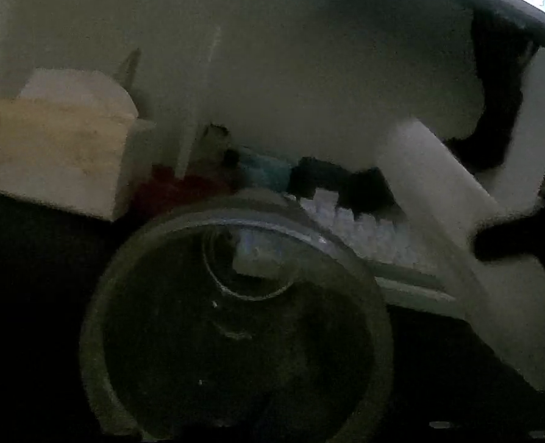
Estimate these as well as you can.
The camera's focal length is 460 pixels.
**From this vantage point, how far off is the spot at (x=522, y=420)?
Options: 22.4 centimeters | 12.3 centimeters | 3.8 centimeters | 6.8 centimeters**
22.4 centimeters

**dist the spot at (x=320, y=87) to the spot at (x=56, y=234)?
Options: 38.2 centimeters | 23.3 centimeters**
38.2 centimeters

**Is the spot at (x=56, y=234) farther from the camera than the spot at (x=239, y=102), or is it the other way around?
Options: the spot at (x=239, y=102) | the spot at (x=56, y=234)**
the spot at (x=239, y=102)

**I want to know how far the spot at (x=320, y=87) is from the camera.
Options: 117.7 centimeters | 57.7 centimeters | 28.3 centimeters**
57.7 centimeters

**Is the spot at (x=281, y=84) less than 100 centimeters out from the lens?
Options: Yes | No**
Yes

**the spot at (x=86, y=127) further from lens than the spot at (x=508, y=379)
Options: No | Yes**
Yes

